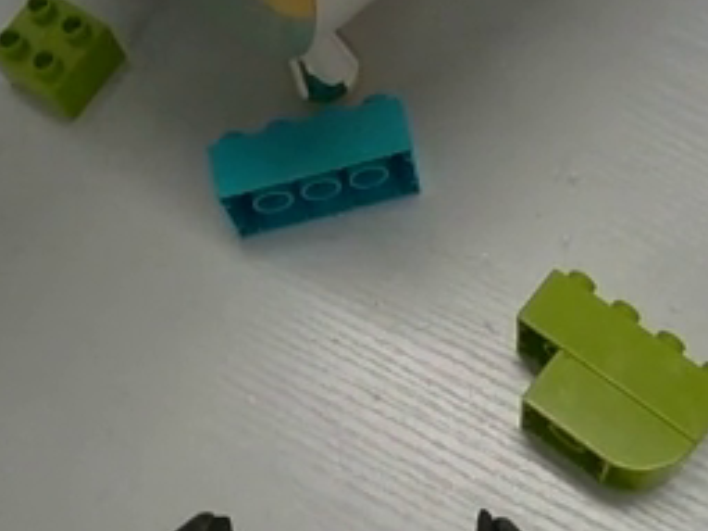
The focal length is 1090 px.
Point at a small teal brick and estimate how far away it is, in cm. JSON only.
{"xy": [331, 162], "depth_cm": 33.7}
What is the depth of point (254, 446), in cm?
34.9
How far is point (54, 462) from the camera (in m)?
0.355
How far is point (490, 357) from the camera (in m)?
0.348
